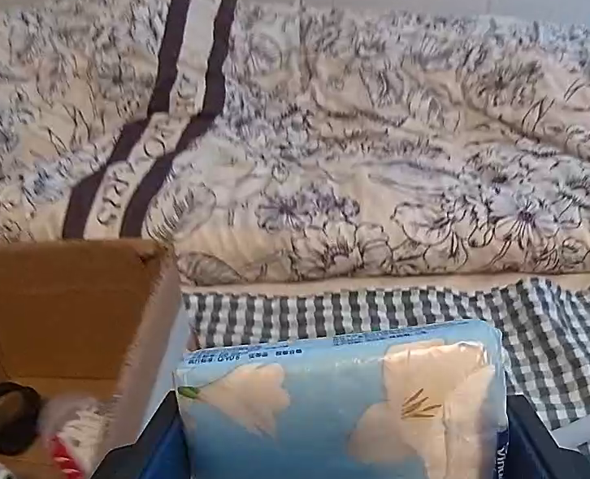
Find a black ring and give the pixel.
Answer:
[4,418]

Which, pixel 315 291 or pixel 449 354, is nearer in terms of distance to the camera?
pixel 449 354

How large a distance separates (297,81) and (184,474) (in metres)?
0.83

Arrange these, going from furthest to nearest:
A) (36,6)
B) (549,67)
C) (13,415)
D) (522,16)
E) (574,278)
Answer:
(522,16)
(36,6)
(549,67)
(574,278)
(13,415)

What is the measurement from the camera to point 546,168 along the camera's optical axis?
0.59 m

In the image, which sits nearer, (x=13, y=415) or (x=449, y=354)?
(x=449, y=354)

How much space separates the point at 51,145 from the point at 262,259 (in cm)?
45.1

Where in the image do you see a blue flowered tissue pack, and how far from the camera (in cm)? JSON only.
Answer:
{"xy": [349, 438], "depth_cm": 9.1}

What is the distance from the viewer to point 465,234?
20.78 inches

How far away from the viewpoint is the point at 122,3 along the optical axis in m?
0.80

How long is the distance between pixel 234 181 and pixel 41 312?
1.028ft

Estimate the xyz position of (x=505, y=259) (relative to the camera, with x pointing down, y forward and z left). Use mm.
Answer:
(20, 523, -233)

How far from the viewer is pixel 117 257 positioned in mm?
368

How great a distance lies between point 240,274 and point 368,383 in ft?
1.57

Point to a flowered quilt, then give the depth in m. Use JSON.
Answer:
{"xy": [301, 138], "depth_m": 0.767}

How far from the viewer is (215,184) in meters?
0.64

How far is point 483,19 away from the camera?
0.83m

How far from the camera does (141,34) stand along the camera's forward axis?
0.79m

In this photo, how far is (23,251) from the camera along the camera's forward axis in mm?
370

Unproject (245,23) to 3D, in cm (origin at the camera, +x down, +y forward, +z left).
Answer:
(-41.6, 90.0, 10.1)
